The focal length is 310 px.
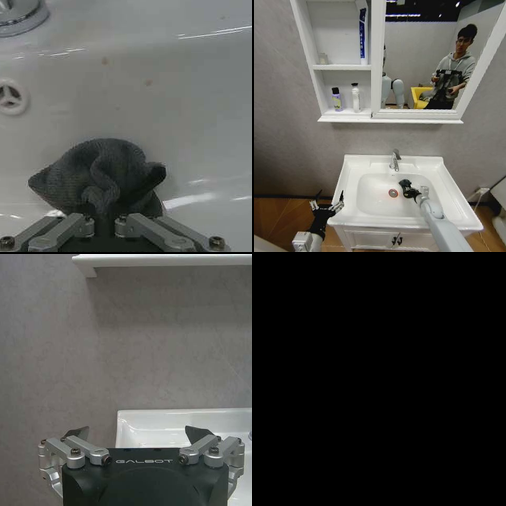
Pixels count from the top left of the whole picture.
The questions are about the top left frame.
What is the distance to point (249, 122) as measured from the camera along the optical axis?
21.4cm

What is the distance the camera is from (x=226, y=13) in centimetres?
20.9

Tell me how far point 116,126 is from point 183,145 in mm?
49

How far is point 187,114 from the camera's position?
213 millimetres

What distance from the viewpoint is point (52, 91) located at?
20.8 cm

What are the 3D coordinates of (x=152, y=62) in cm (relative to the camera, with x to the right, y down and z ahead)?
(1.6, -4.0, 19.9)

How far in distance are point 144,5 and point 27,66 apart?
0.095m

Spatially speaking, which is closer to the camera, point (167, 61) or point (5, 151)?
point (167, 61)

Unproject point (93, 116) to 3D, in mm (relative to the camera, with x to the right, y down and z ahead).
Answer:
(-22, -7, 215)

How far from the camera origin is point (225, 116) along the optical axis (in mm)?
211

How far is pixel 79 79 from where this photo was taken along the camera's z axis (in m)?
0.205

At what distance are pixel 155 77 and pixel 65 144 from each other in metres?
0.079

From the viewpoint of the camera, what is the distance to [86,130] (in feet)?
0.718

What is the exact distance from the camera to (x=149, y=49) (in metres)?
0.198

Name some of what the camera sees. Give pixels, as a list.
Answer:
- bunched dark towel (102, 176)
